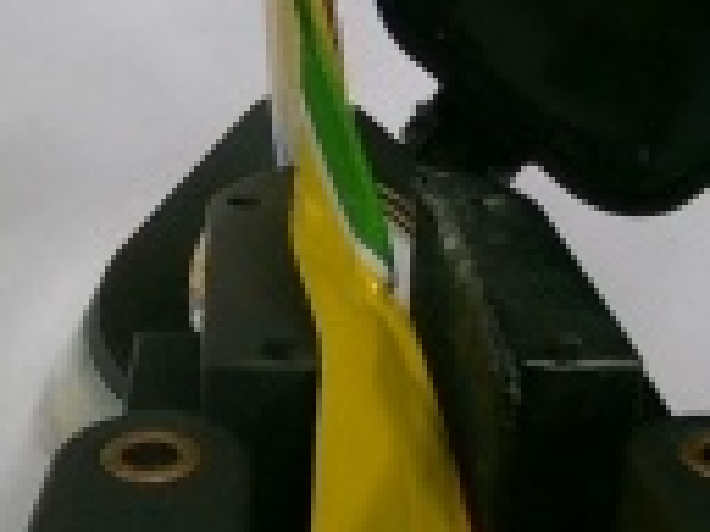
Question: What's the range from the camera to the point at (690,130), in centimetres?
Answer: Approximately 21.5 cm.

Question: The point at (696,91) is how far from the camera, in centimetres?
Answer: Its depth is about 20.9 cm.

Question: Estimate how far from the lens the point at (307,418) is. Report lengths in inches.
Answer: 3.4 in or so.

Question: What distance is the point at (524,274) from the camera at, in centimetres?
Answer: The camera is 9.5 cm from the point at (524,274).

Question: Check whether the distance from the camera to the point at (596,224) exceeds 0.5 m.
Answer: No

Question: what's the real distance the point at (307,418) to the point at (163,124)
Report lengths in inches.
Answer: Somewhere around 9.3 in.

